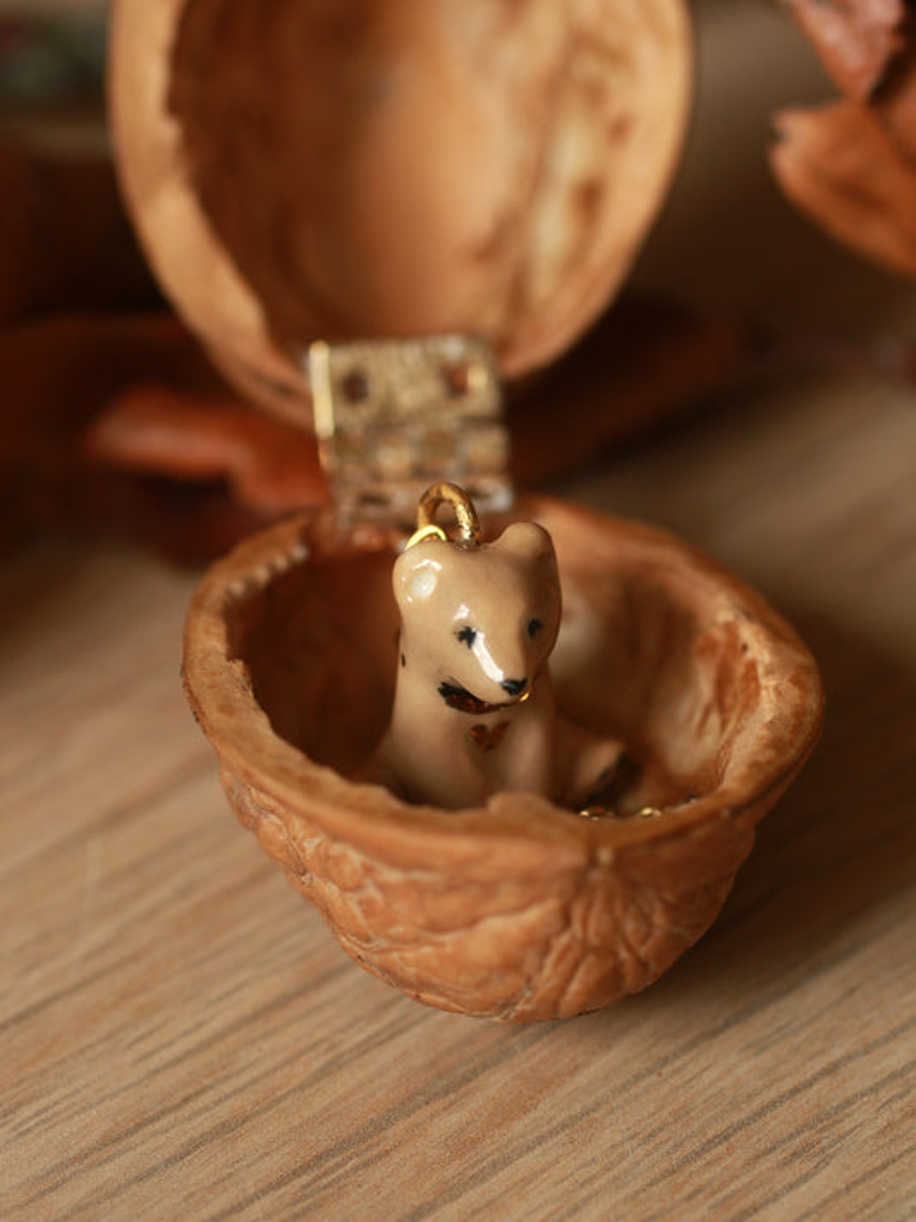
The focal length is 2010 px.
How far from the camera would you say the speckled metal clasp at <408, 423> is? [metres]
0.133
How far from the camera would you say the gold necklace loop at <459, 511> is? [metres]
0.114
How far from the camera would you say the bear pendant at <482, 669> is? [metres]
0.108
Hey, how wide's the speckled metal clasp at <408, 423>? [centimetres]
1.3
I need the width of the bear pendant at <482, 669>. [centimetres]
0.8
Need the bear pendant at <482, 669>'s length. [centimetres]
1.7
